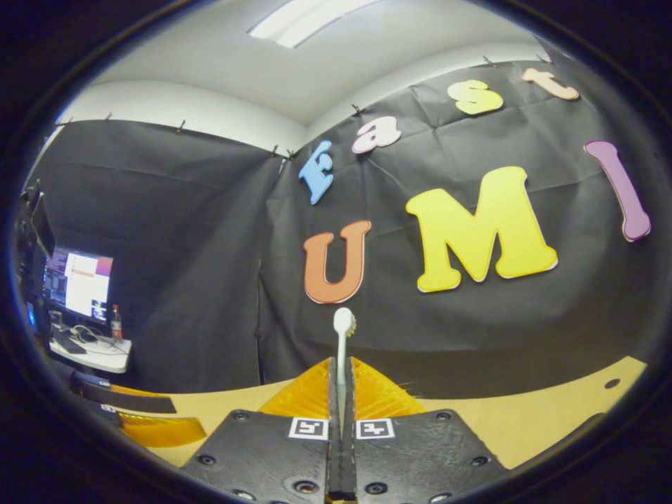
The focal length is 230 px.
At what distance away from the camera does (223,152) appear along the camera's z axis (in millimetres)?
1130

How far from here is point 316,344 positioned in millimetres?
676

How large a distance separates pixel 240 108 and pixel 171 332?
194.9cm

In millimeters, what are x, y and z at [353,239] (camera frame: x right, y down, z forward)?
(56, -44, 706)

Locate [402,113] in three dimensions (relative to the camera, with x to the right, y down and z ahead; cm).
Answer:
(26.2, -64.5, 71.6)

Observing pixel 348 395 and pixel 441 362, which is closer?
pixel 348 395

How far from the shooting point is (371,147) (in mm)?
798

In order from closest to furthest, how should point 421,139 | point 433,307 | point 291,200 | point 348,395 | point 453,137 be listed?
point 348,395 < point 433,307 < point 453,137 < point 421,139 < point 291,200

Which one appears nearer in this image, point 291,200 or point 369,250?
point 369,250

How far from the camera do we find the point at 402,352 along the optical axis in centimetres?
47.4

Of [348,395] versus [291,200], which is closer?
[348,395]

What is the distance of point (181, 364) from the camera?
0.688m

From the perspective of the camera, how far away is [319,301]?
0.727 meters

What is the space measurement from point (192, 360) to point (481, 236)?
3.708 ft

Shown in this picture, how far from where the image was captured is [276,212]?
1.190 meters

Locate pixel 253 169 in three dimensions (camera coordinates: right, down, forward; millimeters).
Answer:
(-524, -592, 1268)

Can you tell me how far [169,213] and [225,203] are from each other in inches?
12.96

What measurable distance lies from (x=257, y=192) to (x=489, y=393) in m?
1.465

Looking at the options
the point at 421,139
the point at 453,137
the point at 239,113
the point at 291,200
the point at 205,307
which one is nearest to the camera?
the point at 453,137

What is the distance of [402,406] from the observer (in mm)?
76

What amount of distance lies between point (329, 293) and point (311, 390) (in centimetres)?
61.5

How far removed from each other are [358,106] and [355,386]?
4.293 feet

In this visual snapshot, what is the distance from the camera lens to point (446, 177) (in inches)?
21.03
